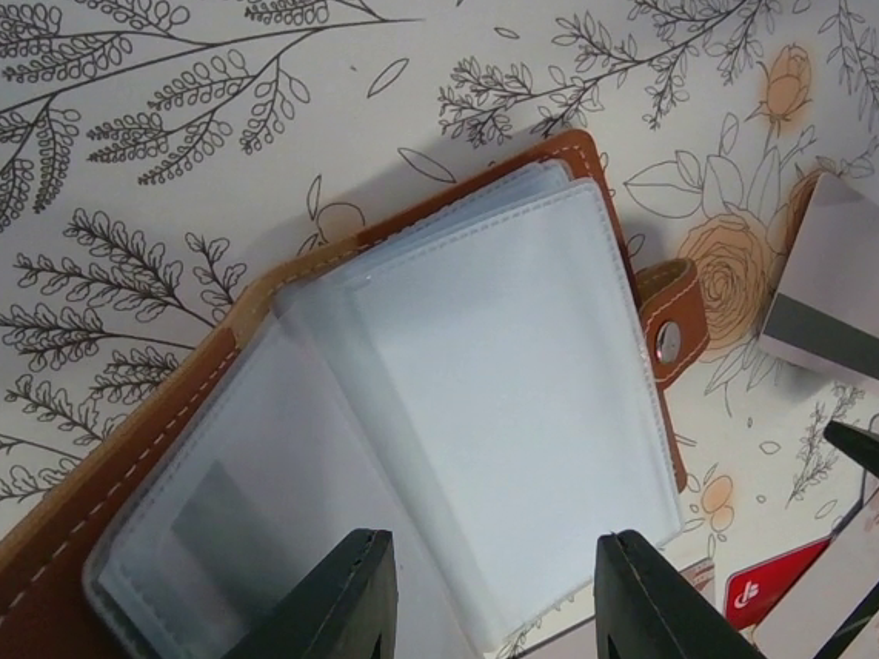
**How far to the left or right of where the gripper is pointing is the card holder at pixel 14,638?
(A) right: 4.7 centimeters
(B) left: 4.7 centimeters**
(B)

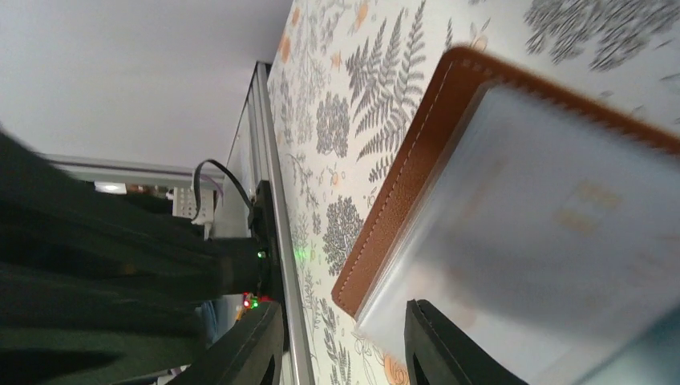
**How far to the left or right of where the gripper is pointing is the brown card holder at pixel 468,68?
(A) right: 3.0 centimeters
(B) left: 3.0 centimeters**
(A)

